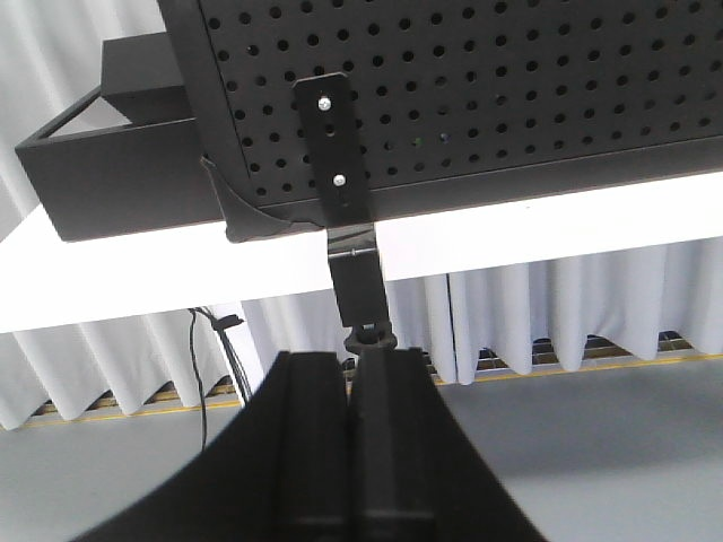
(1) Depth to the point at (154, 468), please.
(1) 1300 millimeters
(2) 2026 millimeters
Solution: (1)
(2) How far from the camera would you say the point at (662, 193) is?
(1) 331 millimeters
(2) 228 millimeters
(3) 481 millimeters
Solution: (1)
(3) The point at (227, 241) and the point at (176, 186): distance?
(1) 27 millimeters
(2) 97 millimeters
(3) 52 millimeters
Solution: (3)
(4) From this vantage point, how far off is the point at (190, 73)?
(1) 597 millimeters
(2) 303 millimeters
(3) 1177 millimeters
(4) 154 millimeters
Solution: (2)
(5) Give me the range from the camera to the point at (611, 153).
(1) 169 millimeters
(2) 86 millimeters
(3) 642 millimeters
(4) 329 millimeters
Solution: (4)
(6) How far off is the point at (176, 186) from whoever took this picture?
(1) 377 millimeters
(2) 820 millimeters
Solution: (1)
